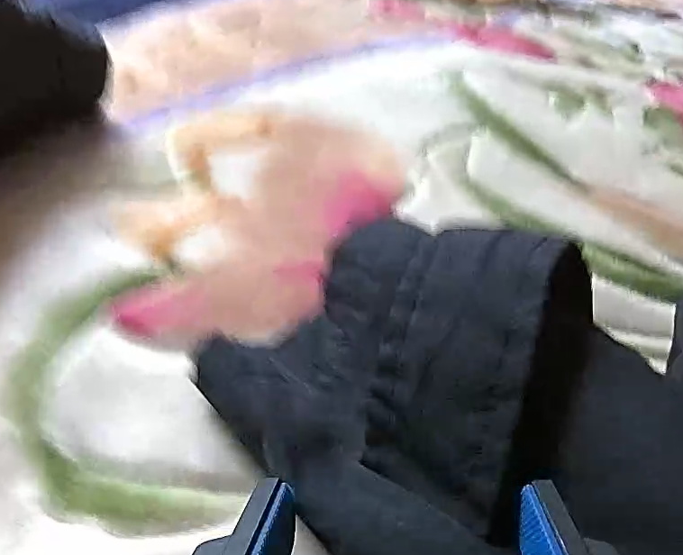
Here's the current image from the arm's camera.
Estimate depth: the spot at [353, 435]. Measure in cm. Estimated at 13.5 cm.
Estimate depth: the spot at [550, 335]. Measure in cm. Estimated at 13.0 cm.
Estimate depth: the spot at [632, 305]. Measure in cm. Estimated at 20.9 cm.
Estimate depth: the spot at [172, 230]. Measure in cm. Estimated at 21.6 cm.
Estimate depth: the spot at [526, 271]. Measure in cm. Estimated at 13.1 cm.
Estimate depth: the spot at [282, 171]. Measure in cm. Estimated at 24.5 cm.
